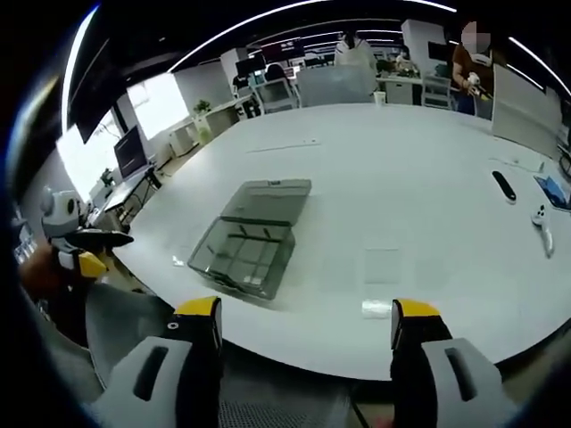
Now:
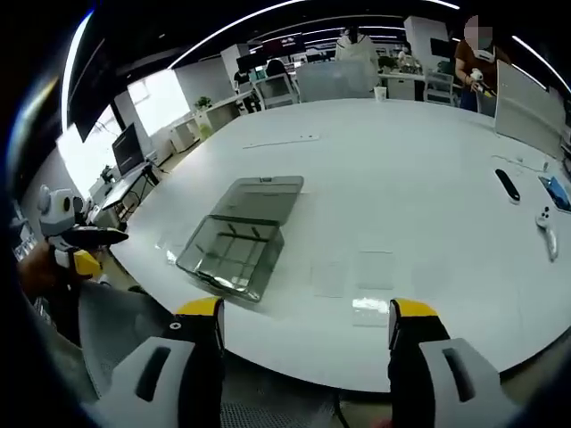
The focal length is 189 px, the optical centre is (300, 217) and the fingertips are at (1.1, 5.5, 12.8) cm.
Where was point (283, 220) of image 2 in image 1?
[293, 221]
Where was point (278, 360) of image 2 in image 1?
[292, 354]
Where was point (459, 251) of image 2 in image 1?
[458, 249]
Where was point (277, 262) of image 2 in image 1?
[289, 261]
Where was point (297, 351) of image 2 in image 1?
[311, 345]
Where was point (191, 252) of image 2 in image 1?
[202, 253]
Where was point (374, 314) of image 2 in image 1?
[383, 307]
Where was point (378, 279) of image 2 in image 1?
[385, 275]
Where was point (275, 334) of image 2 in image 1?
[289, 330]
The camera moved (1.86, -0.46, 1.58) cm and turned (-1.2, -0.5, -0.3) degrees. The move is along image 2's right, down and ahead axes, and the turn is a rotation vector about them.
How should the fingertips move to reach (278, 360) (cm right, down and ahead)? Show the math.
Same point in image 1: (292, 354)
Lens distortion: too large to triangulate
Estimated depth ~ 17.7 cm
Right of the camera ~ -2.6 cm
Down from the camera ~ 17.3 cm
From the fingertips = (right, down, depth) - fingertips = (-2.6, 17.3, 17.7) - (1.1, 5.5, 12.8) = (-3.7, 11.8, 4.9) cm
If I closed now, would that point be between the fingertips? no
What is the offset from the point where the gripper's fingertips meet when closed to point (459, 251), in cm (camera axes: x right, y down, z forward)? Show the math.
Same point in image 1: (458, 249)
Lens distortion: too large to triangulate
Estimated depth ~ 20.7 cm
Right of the camera ~ 24.3 cm
Down from the camera ~ 5.3 cm
From the fingertips = (right, down, depth) - fingertips = (24.3, 5.3, 20.7) - (1.1, 5.5, 12.8) = (23.2, -0.2, 7.9) cm
If I closed now, would that point be between the fingertips? no
